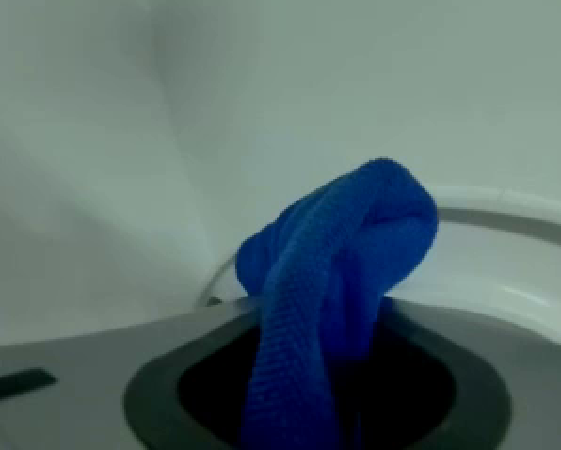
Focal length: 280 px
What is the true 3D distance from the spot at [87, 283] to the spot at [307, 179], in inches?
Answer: 18.0 in
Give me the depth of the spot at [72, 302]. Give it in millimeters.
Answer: 494 mm
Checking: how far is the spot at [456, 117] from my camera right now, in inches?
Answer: 10.8 in
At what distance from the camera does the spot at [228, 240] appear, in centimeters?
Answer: 66.5 cm
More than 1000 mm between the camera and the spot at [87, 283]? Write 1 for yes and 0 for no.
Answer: 0
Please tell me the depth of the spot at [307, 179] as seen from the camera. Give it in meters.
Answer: 0.454 m
